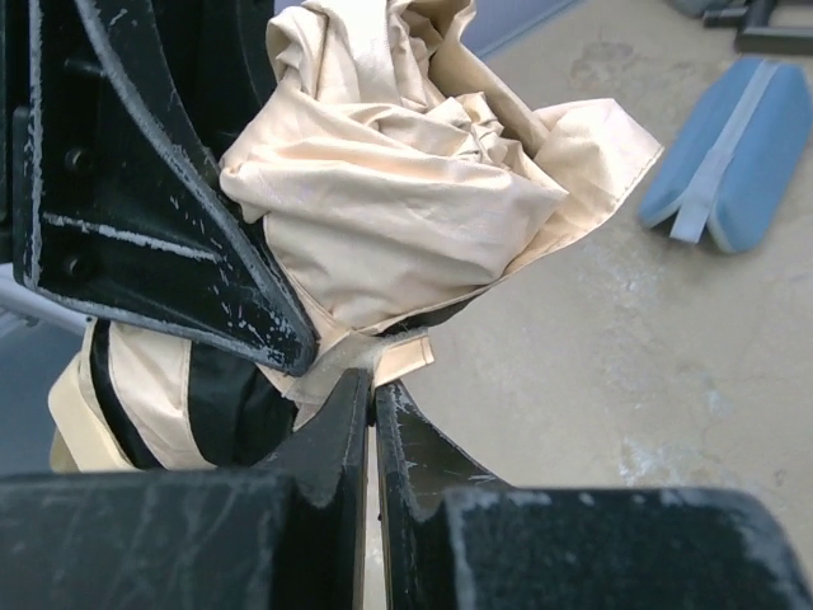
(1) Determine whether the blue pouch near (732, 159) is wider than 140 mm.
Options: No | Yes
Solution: No
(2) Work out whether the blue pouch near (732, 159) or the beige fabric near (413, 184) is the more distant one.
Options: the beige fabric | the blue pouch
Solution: the blue pouch
